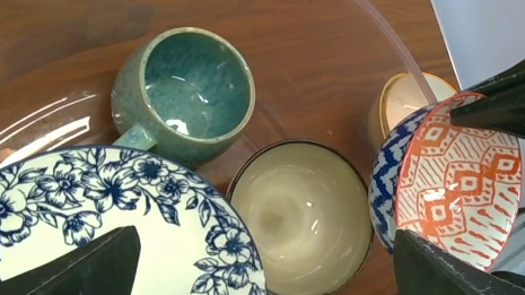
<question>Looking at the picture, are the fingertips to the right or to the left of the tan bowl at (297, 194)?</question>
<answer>left</answer>
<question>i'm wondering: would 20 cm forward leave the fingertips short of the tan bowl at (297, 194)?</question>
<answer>no</answer>
